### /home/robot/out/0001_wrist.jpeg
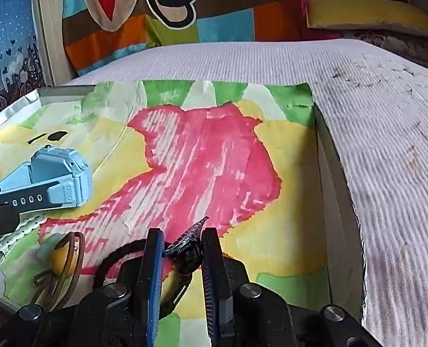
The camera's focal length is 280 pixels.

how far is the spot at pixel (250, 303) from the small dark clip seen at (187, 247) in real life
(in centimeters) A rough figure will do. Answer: 8
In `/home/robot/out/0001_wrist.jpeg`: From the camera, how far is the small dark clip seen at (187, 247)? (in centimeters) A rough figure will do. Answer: 15
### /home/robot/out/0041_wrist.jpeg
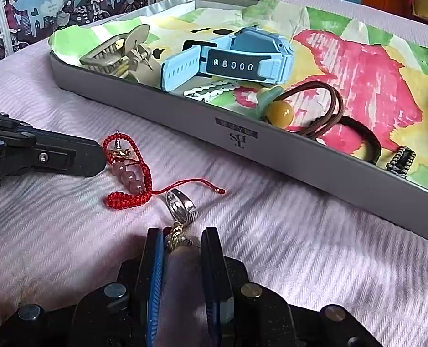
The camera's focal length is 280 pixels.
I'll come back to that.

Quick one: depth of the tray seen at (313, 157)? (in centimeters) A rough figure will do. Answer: 13
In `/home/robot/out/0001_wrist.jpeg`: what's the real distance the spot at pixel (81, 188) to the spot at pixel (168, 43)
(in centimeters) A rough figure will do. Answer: 124
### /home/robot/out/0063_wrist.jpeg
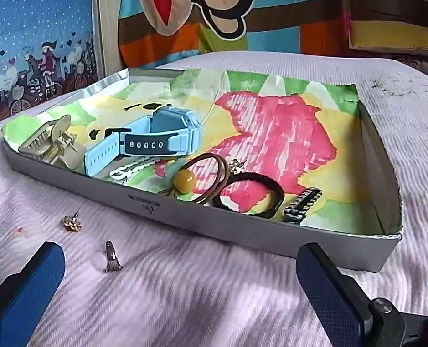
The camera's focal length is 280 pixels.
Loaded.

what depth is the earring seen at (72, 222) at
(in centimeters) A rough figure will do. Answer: 19
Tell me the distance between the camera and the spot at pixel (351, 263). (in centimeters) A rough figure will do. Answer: 15
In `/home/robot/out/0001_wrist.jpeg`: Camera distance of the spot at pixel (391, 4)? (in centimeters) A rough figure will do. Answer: 90
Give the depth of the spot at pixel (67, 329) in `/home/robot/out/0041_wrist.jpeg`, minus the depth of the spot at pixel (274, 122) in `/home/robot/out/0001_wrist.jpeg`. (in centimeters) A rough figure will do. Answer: -19
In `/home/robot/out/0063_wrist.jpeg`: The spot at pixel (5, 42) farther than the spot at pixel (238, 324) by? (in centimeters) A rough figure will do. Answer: 55
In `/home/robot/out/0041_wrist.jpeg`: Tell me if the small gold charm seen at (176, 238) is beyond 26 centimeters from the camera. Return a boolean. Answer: false
